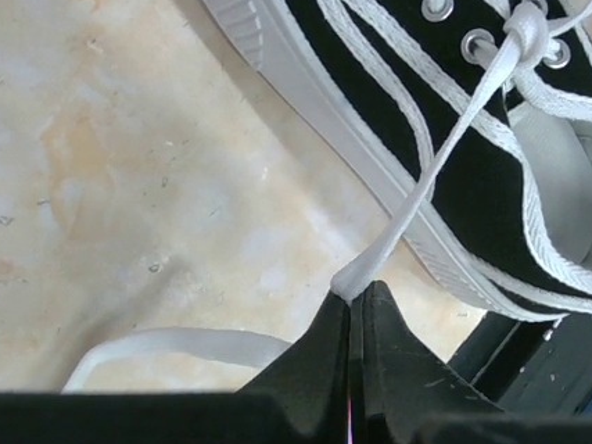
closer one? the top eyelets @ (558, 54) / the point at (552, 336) The top eyelets @ (558, 54)
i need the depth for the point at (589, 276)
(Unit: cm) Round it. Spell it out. Eighteen centimetres
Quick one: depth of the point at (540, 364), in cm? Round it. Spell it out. Twenty-nine centimetres
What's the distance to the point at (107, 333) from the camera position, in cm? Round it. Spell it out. Twenty centimetres
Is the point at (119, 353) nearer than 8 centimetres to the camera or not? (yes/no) No
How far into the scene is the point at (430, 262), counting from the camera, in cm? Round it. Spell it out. Twenty-three centimetres
